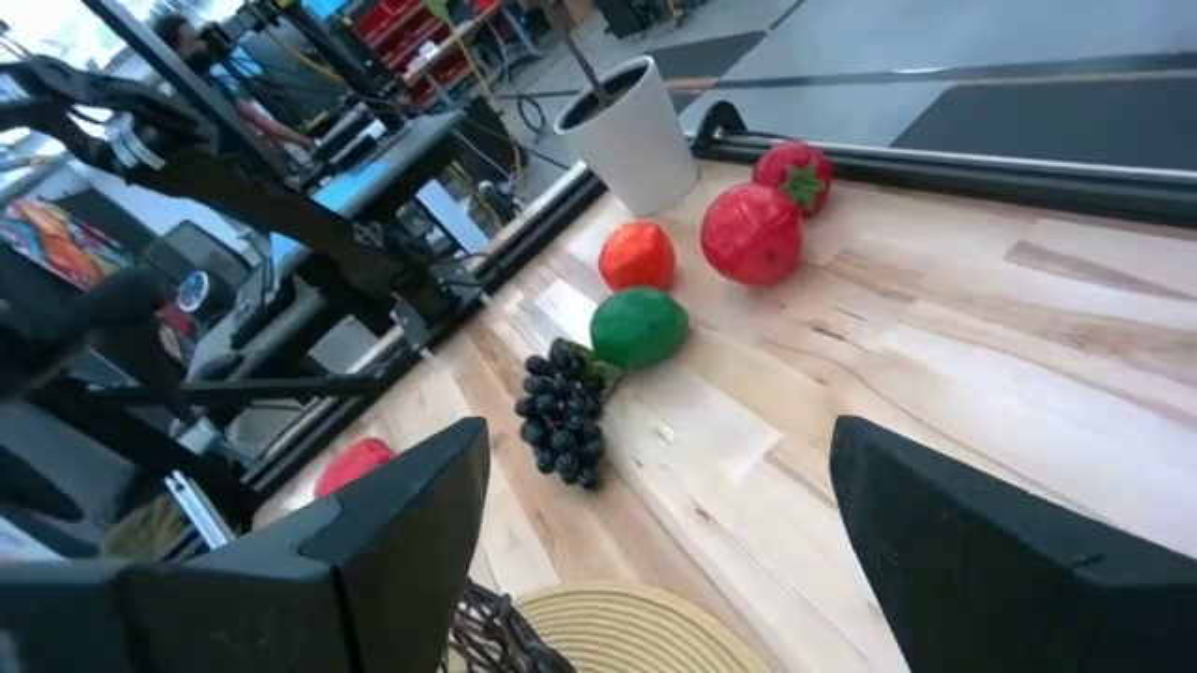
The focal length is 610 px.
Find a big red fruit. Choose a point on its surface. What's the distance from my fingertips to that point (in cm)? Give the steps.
Where the fingertips would meet: pixel (665, 446), depth ~ 10.9 cm
Big red fruit: pixel (750, 236), depth ~ 46.8 cm
Ahead = object depth - fingertip depth = 46.8 - 10.9 = 35.9 cm
Right of the fingertips ~ 10.1 cm
Down from the fingertips ~ -10.0 cm
Total distance = sqrt(ahead**2 + right**2 + down**2) = sqrt(35.9**2 + 10.1**2 + (-10.0)**2) = 38.6 cm
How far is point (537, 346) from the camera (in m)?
0.663
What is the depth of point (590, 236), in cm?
78.3
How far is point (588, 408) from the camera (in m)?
0.497
